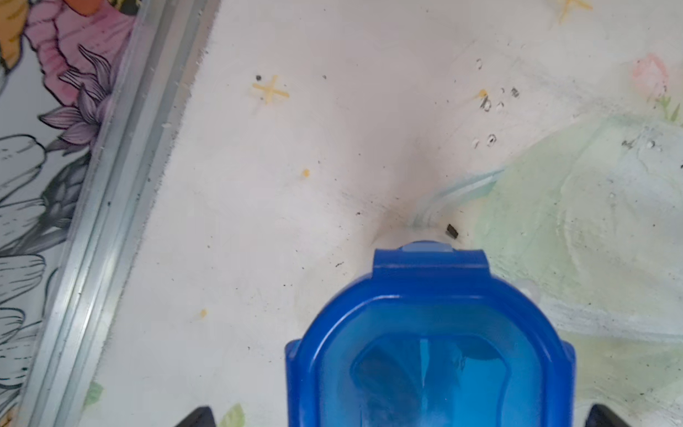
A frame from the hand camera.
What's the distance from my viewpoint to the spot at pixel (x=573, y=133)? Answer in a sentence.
It's 22.1 cm away.
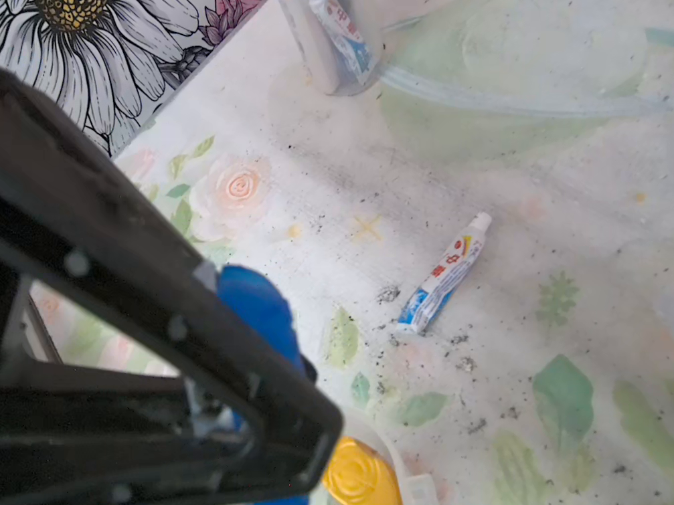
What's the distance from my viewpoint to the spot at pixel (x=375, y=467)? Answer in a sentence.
It's 16.9 cm away.
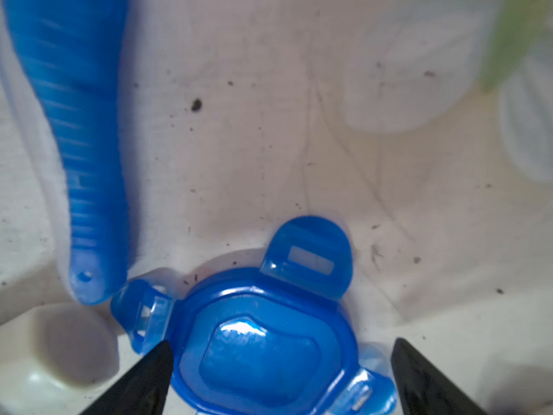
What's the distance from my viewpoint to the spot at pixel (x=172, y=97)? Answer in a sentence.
It's 8.0 cm away.
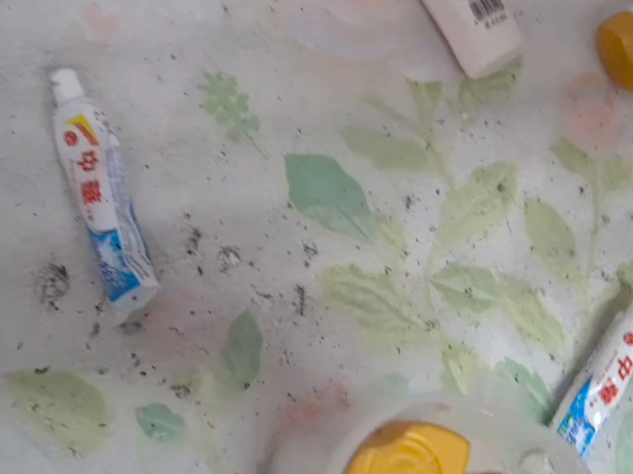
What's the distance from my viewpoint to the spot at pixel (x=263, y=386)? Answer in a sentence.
It's 27.4 cm away.
